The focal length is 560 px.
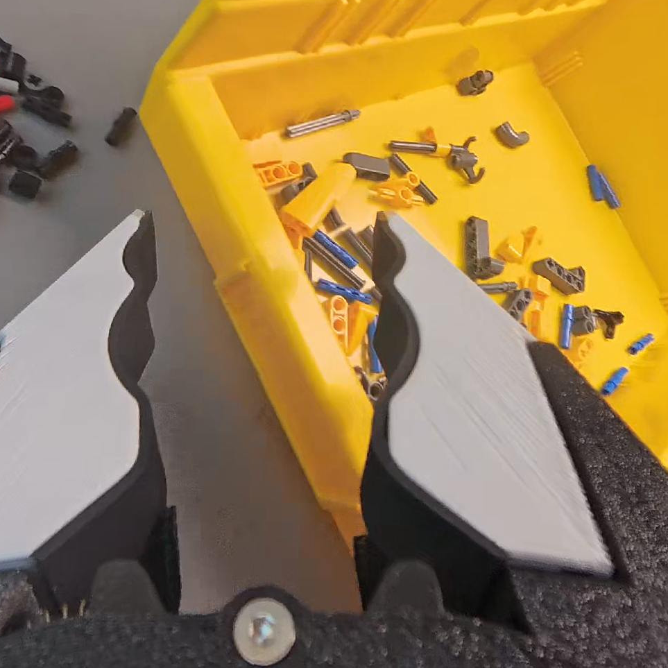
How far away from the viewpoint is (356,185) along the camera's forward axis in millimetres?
246

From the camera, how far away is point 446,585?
0.074 m

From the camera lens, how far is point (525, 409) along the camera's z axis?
0.085 metres

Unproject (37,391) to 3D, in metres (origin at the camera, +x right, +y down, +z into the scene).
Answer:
(-0.044, 0.008, 0.079)

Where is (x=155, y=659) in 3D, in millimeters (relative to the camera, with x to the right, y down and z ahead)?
(-16, 28, 52)

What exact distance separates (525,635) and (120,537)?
1.82 inches

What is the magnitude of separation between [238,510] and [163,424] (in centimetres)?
3.9

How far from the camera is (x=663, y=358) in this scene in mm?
325

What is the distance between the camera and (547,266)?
0.291 m

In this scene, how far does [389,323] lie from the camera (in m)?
0.107

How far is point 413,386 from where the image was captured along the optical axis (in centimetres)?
8.7

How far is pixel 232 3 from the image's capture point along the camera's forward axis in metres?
0.134

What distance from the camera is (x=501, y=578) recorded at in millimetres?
68

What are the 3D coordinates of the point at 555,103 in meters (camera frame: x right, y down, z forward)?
(0.135, -0.146, 0.352)
